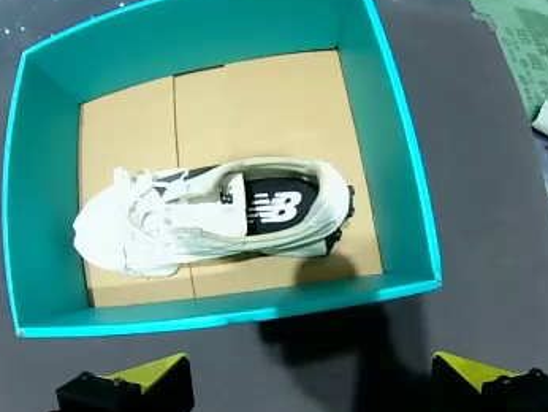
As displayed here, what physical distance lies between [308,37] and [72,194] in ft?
1.129

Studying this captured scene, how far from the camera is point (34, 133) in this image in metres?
0.301

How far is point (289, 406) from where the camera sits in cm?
33.4

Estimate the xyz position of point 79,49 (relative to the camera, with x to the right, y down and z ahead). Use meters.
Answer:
(-0.221, -0.179, 0.303)

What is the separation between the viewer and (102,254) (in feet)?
1.000

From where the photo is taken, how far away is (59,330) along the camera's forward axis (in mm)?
223

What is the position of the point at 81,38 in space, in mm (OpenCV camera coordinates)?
(-211, -184, 287)

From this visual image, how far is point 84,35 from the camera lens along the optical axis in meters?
0.285

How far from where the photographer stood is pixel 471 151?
1.235ft

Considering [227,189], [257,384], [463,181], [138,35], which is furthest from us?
[463,181]

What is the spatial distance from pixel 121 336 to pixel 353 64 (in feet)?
1.352

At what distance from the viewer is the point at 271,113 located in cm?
38.7

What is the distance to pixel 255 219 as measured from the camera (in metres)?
0.322

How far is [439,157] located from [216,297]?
31.0cm

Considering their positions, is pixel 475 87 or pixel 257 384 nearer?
pixel 257 384

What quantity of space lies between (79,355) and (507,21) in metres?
2.097

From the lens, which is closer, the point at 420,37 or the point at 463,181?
the point at 463,181

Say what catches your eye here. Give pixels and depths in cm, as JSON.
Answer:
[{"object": "white sneaker", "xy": [211, 214], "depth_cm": 28.3}]
